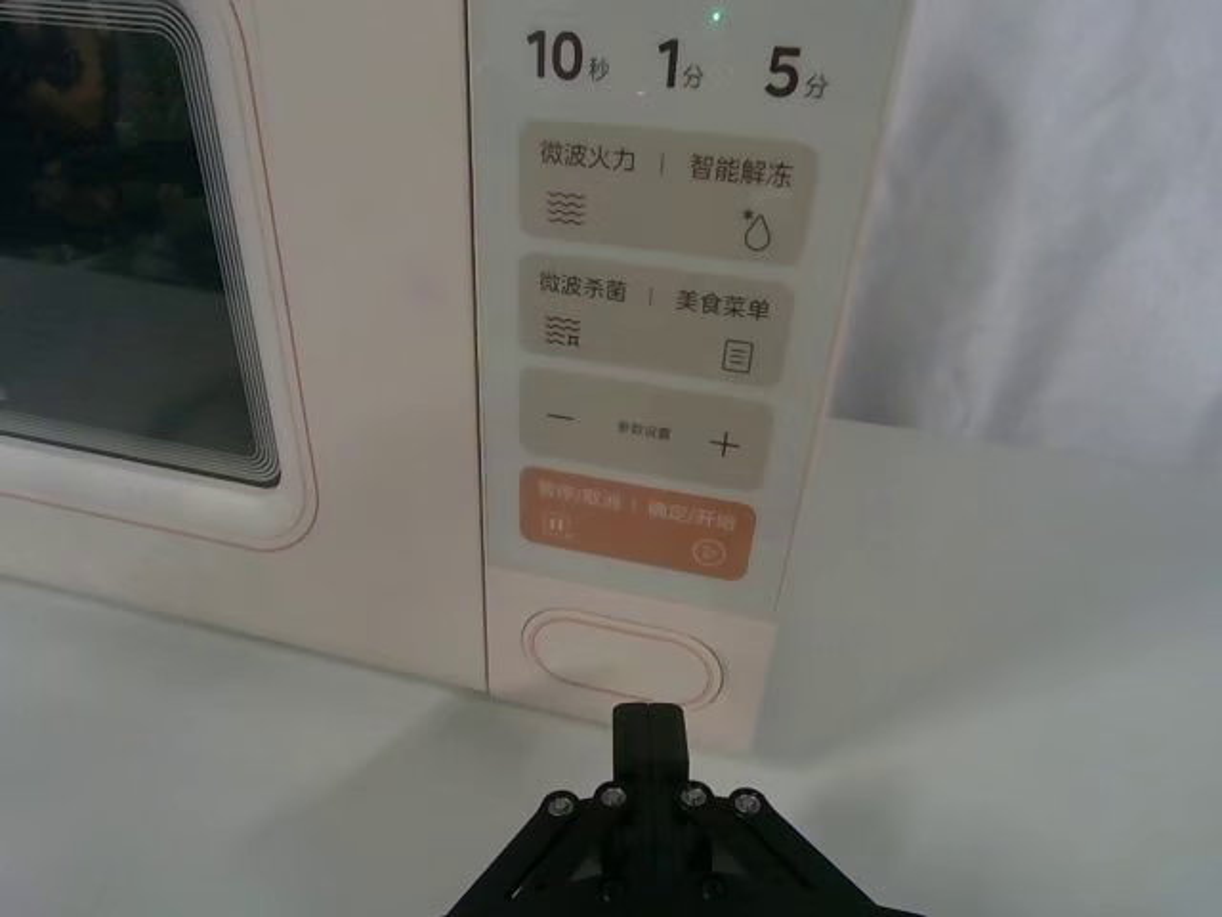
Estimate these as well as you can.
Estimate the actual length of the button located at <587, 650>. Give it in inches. 2.2
